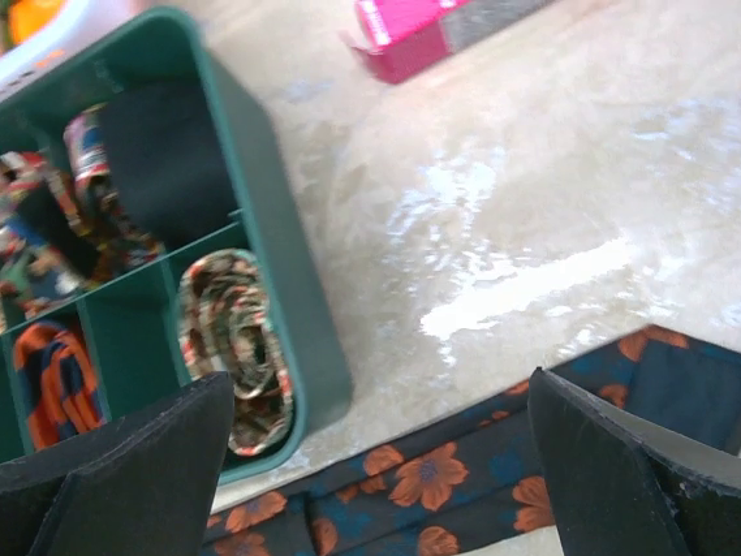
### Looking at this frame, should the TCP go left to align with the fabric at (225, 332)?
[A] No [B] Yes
B

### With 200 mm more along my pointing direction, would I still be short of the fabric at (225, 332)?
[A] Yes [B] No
B

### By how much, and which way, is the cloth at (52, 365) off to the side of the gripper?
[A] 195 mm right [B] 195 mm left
B

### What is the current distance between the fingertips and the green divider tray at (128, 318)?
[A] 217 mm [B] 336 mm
A

